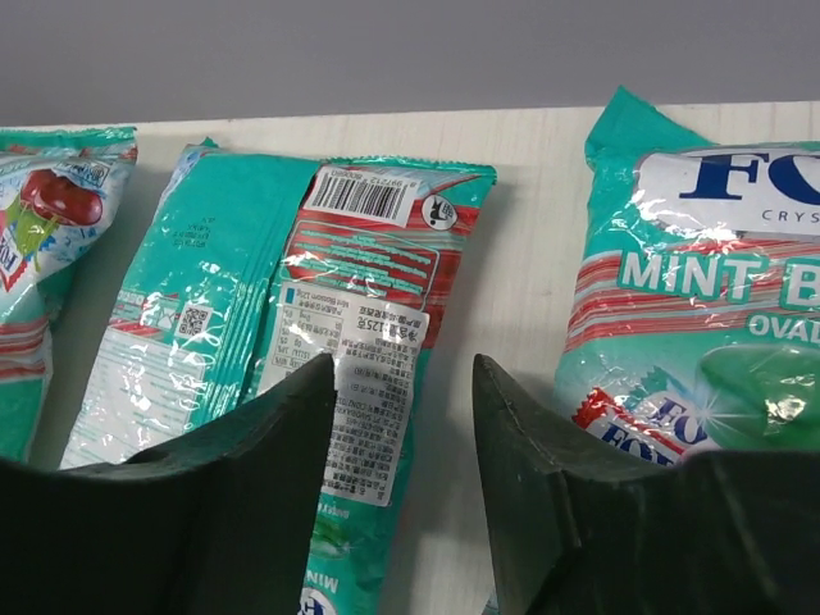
Query: Which way is the face-up bag at <706, 294>, left or right of the gripper jaws?
Result: right
Query: Which way is the face-down bag at <231, 282>, left or right of the gripper jaws?
Result: left
Query: remaining gripper advance to the face-down bag at <231, 282>, in cm? No need to be exact. Number only.
Result: 3
